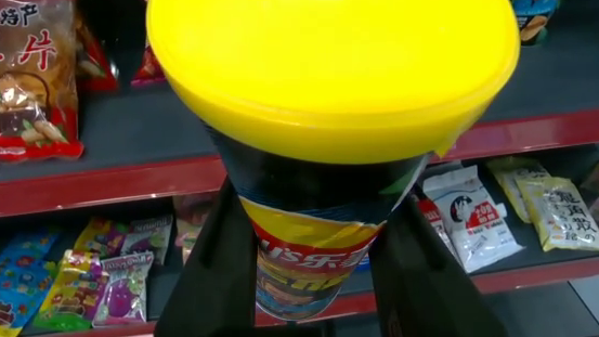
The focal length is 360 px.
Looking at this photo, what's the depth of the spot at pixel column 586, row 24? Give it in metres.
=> 0.576 m
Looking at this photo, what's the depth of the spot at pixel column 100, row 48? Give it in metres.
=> 0.497 m
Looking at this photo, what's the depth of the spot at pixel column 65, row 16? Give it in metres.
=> 0.429 m
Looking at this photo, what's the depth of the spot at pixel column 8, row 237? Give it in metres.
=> 0.782 m
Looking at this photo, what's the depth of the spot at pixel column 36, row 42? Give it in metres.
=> 0.397 m
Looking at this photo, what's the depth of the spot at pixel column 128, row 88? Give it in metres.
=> 0.491 m
